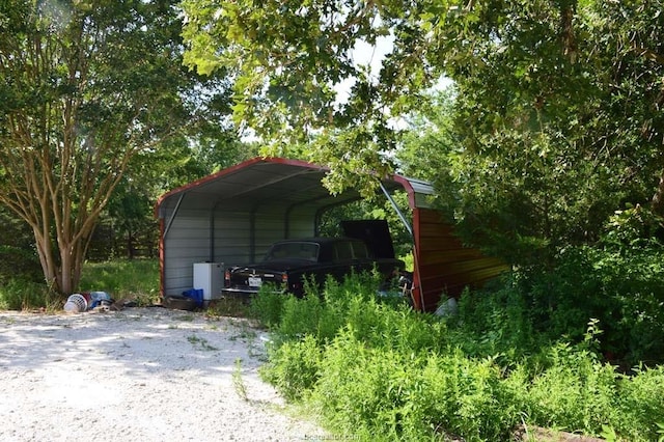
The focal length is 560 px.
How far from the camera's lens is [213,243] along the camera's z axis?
1384 cm

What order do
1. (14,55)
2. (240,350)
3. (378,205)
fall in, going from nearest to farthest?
(240,350), (14,55), (378,205)

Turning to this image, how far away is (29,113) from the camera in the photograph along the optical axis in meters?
10.6

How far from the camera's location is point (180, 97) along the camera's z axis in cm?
1159

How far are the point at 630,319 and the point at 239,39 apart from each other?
15.6 feet

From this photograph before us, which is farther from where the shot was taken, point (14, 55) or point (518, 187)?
point (14, 55)

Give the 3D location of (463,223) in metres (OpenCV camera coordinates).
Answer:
(1.90, 0.04, 8.05)

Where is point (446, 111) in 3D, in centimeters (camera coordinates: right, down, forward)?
(489, -467, 2378)

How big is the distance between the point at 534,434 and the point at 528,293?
3.47 metres

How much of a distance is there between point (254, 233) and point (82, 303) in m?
5.55

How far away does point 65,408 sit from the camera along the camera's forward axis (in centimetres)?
477

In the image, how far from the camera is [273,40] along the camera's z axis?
17.1 ft

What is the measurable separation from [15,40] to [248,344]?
303 inches

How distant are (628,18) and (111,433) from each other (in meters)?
7.11

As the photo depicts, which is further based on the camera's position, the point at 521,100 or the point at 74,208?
the point at 74,208

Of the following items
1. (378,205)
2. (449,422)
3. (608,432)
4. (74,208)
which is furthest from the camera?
(378,205)

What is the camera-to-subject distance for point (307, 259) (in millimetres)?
10734

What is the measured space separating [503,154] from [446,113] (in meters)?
16.6

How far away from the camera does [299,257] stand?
10.9 m

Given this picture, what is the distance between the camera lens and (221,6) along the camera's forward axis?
5082mm

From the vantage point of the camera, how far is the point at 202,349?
291 inches

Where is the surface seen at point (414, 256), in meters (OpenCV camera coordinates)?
(1.45, 0.63, 9.81)

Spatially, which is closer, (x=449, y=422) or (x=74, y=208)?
(x=449, y=422)
